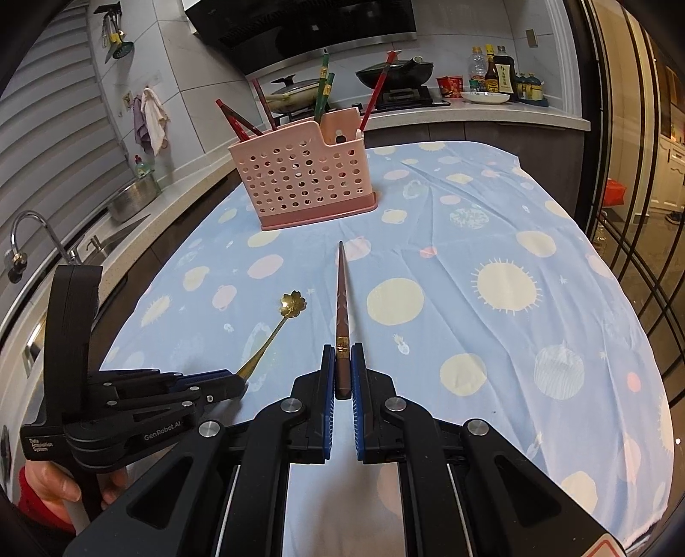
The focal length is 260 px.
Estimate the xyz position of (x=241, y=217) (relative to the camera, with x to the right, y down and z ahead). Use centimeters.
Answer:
(-19.7, -13.4, 47.0)

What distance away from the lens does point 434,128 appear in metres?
0.697

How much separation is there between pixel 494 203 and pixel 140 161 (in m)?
1.321

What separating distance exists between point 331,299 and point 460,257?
5.44 inches

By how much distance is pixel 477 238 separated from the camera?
269 mm

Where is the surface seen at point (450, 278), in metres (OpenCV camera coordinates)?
(0.100, -0.009, 0.237)

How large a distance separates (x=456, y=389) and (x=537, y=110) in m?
1.021

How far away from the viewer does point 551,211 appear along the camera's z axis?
27.6 centimetres

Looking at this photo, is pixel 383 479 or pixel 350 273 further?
pixel 350 273

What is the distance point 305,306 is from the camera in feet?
0.846

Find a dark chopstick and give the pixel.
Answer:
[341, 295]

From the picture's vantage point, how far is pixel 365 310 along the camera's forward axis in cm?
23.5

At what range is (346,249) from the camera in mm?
309

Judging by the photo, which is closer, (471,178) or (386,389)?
(386,389)

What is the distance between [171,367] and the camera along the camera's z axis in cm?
23.8

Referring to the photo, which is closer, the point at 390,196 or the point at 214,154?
the point at 390,196

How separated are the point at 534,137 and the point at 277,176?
0.863 meters

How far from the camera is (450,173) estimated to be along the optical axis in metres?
0.409
